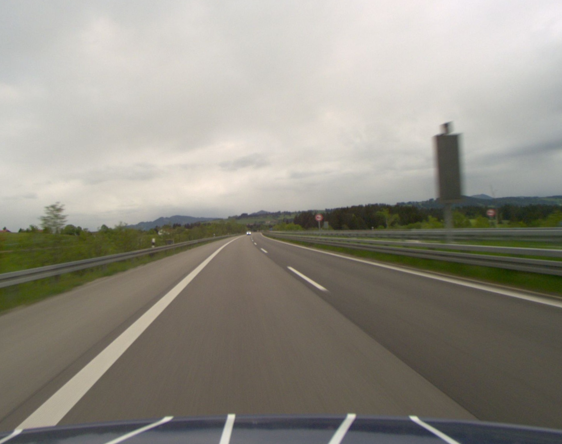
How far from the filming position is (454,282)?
11.1m

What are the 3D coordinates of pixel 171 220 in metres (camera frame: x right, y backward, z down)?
(-21.70, -66.43, -0.24)

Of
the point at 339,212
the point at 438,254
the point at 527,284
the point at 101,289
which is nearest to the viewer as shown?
the point at 527,284

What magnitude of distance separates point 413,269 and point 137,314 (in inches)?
406

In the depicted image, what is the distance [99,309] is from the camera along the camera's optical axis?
24.5 feet

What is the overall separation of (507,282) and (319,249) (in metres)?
19.4

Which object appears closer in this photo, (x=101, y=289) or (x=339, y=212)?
(x=101, y=289)

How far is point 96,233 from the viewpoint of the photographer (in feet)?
92.3

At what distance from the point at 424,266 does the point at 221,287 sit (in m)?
7.36

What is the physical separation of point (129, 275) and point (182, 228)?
6254 cm

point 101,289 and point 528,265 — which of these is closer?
point 528,265

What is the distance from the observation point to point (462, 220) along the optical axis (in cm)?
5669

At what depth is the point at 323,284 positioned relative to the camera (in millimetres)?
10973

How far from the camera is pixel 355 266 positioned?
16.4 m

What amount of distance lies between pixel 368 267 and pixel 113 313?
11405mm

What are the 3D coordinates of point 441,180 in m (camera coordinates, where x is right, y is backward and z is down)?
(6.03, -14.90, -1.56)

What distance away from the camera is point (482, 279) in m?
10.3

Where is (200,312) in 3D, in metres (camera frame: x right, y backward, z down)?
(-1.74, -7.24, 1.91)

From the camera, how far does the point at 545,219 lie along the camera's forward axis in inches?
1763

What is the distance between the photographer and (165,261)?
21040 millimetres

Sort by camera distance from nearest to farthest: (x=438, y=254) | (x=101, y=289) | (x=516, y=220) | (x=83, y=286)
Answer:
(x=101, y=289) → (x=83, y=286) → (x=438, y=254) → (x=516, y=220)

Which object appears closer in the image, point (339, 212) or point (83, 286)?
point (83, 286)

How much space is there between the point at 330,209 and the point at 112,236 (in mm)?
22920
